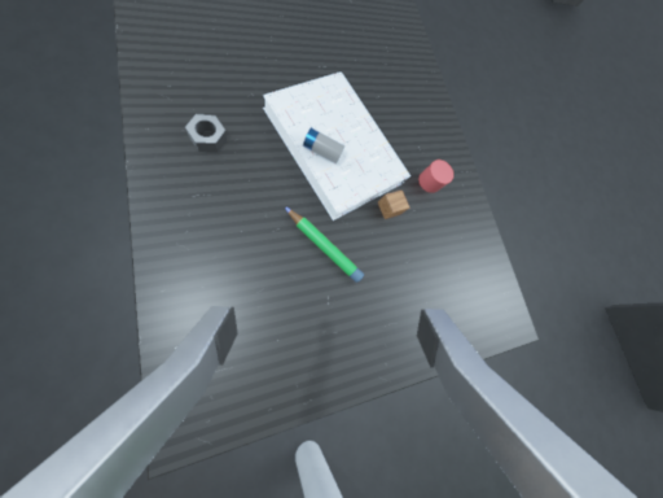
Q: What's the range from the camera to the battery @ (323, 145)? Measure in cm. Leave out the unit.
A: 33.1
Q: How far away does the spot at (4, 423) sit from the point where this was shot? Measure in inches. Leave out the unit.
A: 30.5
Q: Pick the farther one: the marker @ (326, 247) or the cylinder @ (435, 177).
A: cylinder
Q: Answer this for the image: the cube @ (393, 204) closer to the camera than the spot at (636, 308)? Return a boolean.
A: True
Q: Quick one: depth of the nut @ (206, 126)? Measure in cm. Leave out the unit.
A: 33.9
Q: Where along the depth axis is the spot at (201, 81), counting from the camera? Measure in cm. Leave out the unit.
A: 36.3
